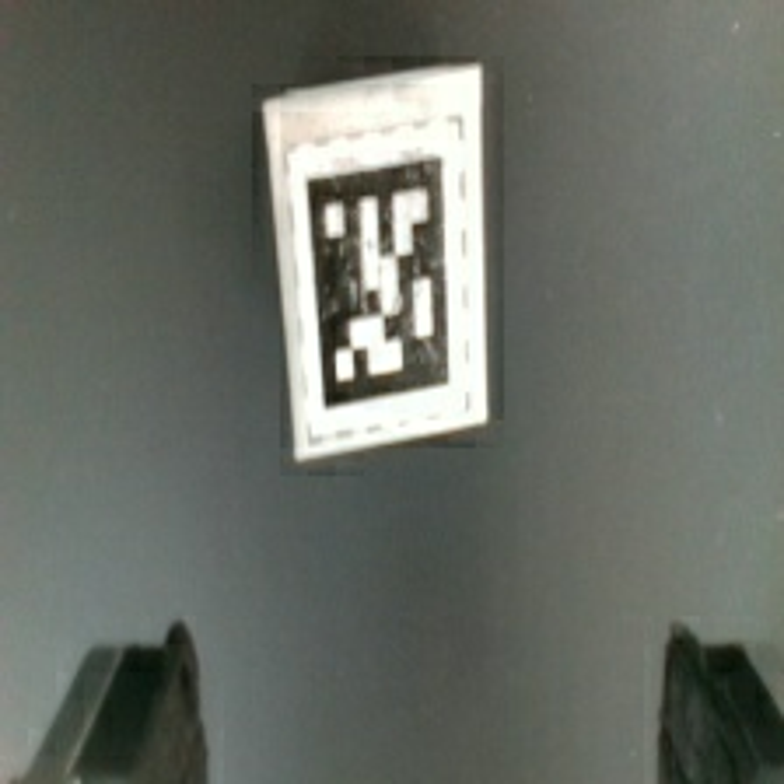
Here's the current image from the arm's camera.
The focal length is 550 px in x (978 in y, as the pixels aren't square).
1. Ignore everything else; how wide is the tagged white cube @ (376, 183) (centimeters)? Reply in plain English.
The breadth of the tagged white cube @ (376, 183) is about 3.0 cm.
